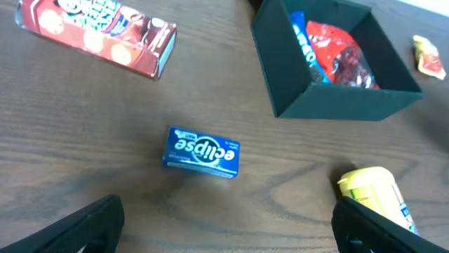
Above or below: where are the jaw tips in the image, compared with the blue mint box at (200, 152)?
Below.

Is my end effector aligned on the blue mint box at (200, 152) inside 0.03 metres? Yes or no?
No.

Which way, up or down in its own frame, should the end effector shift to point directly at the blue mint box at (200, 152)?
down

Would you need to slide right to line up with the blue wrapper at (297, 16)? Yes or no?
Yes.

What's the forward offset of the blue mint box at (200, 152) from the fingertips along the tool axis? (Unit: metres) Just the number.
0.123

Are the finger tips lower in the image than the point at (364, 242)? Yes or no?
No.

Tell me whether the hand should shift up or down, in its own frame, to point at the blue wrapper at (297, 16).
up

